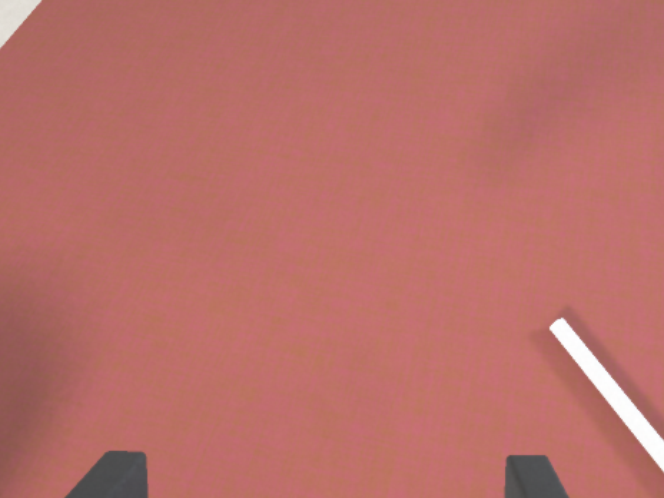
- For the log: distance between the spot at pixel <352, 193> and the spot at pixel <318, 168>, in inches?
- Around 0.9 in.
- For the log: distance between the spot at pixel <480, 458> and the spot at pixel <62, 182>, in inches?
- Around 9.3 in.
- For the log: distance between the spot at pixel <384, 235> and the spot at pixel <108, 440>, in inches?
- Around 5.3 in.
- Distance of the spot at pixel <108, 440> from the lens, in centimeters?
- About 24.1 cm from the camera.
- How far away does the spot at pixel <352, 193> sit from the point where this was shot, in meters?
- Roughly 0.285 m from the viewpoint.
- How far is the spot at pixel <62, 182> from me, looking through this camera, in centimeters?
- 31.6 cm from the camera.
